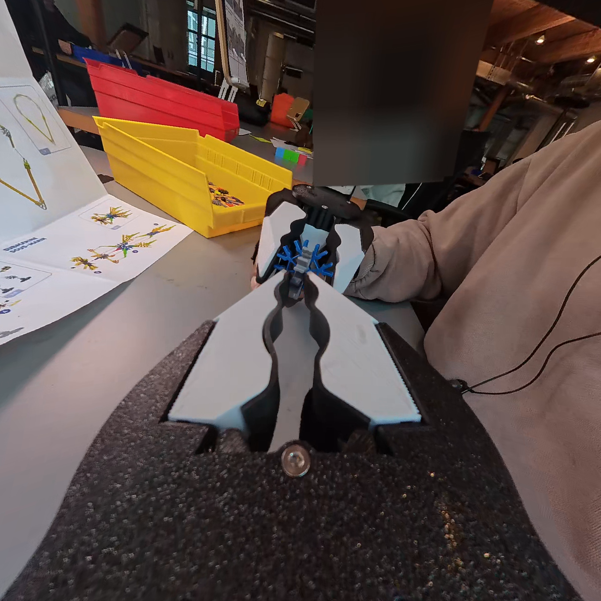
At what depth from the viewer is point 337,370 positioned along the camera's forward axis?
0.077 m

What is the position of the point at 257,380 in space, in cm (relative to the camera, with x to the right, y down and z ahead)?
(-1.3, 2.3, 7.4)

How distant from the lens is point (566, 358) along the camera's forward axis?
19.7 cm

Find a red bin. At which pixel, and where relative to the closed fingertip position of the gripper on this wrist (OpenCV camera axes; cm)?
(156,94), offset (-31.9, -44.2, 40.5)

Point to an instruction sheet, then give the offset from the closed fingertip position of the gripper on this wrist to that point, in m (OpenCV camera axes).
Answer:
(97, 247), offset (-0.261, -0.054, 0.172)

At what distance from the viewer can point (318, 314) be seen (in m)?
0.104

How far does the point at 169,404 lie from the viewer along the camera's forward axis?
67mm

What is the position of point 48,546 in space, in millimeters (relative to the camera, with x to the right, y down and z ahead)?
(-43, 42, 43)

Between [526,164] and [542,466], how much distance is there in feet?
1.108

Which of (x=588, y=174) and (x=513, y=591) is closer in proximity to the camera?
(x=513, y=591)

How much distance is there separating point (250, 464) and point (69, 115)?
2.772 feet

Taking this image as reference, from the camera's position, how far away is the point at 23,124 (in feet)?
0.988

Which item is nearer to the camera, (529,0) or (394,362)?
(394,362)

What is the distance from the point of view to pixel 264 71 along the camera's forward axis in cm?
496.4

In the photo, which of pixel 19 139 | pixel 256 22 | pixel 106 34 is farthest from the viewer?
pixel 256 22

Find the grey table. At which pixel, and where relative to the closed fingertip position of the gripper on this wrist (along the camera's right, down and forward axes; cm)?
(195, 292), offset (-12.7, 0.5, 15.2)

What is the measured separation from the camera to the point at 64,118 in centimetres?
56.8

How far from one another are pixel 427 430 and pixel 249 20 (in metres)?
7.380

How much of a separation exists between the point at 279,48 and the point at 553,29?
15.583 ft

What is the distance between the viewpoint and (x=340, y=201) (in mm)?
253
